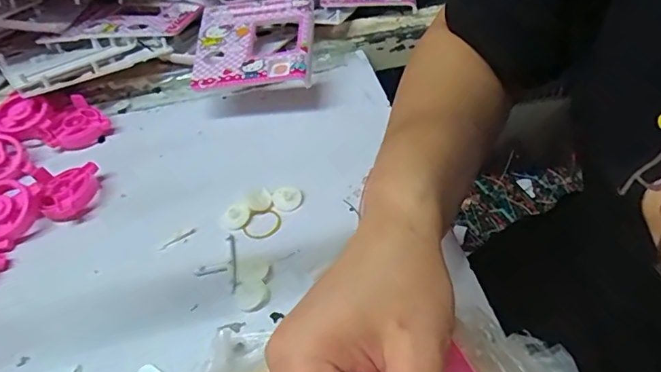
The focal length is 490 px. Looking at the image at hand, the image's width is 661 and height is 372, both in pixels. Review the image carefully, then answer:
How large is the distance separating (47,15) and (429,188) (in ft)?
1.67

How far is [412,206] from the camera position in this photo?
0.23 meters

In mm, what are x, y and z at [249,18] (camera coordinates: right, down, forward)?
(-83, -175, 521)

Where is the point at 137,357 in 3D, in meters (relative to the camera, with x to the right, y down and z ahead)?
(-0.123, 0.111, 0.332)

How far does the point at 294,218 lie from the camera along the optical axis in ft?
1.29

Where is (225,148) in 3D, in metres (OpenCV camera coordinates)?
(-0.097, -0.036, 0.473)

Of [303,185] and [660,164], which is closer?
[660,164]

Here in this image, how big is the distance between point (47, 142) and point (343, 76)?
28.9 cm

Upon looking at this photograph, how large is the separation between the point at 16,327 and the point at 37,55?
30.3 cm

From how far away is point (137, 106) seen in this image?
0.52 meters

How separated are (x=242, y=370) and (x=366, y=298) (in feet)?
0.49

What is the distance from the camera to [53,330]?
0.36m

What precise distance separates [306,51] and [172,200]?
182mm

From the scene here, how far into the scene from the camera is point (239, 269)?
1.205 ft

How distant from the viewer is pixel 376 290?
0.645ft

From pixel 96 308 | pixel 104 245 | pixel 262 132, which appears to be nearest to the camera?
pixel 96 308

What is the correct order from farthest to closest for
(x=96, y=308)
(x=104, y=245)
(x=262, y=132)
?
(x=262, y=132) > (x=104, y=245) > (x=96, y=308)

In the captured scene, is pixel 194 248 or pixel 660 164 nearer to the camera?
pixel 660 164

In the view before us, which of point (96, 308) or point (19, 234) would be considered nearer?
point (96, 308)

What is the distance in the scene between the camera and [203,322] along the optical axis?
343 millimetres

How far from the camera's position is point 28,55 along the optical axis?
533 millimetres

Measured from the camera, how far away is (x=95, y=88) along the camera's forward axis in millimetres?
530

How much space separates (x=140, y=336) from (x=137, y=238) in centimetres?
8.7
